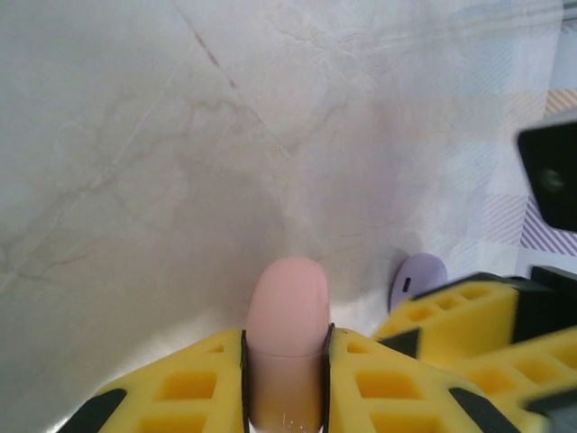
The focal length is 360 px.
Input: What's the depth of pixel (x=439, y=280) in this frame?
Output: 8.2 inches
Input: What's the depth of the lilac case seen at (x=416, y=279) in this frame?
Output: 7.7 inches
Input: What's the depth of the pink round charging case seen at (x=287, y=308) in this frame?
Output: 3.2 inches
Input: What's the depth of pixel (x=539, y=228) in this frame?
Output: 23.0 inches
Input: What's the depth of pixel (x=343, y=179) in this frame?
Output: 6.0 inches
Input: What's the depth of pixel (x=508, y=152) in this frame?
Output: 15.3 inches
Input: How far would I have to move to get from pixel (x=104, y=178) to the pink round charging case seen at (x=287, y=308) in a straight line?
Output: 2.0 inches
